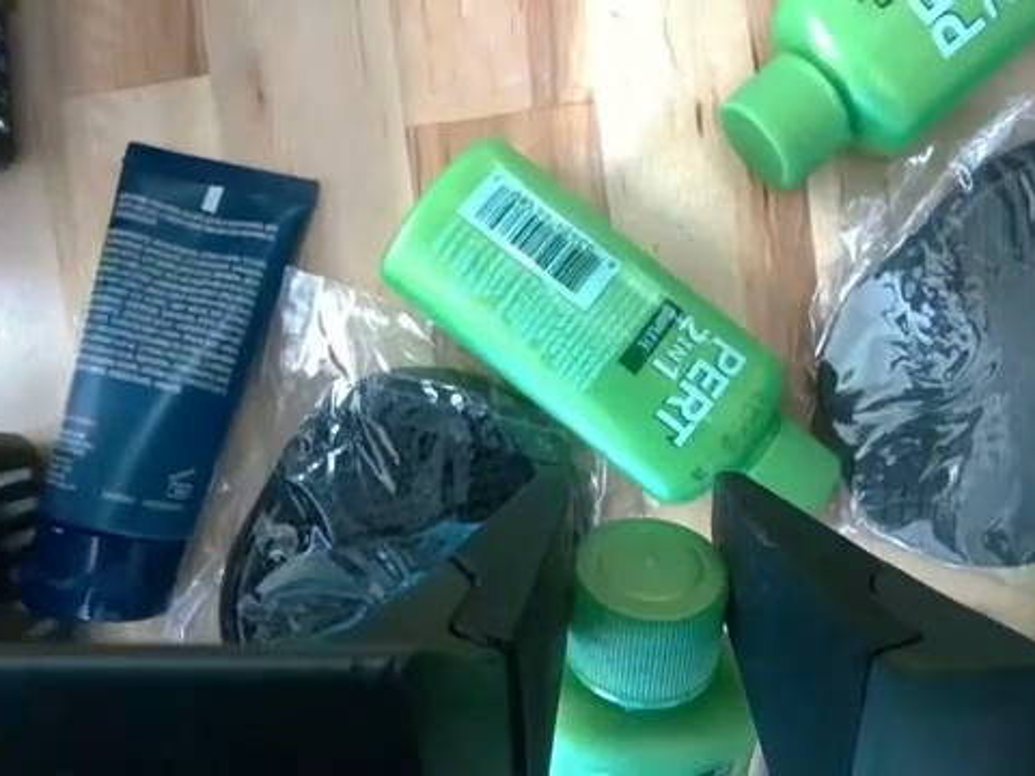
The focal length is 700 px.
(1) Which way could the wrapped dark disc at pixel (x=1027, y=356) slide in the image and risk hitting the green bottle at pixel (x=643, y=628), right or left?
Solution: left
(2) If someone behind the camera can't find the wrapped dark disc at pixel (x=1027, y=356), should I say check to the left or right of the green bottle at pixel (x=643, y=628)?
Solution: right
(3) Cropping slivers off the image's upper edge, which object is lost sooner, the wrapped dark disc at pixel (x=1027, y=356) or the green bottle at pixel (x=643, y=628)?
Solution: the wrapped dark disc
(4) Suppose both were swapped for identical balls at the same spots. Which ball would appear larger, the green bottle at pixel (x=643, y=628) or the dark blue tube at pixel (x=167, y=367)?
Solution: the green bottle
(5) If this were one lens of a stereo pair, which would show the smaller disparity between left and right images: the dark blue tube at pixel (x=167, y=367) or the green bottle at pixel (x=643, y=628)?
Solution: the dark blue tube
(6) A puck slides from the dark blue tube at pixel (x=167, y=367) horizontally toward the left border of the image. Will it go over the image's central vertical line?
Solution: no
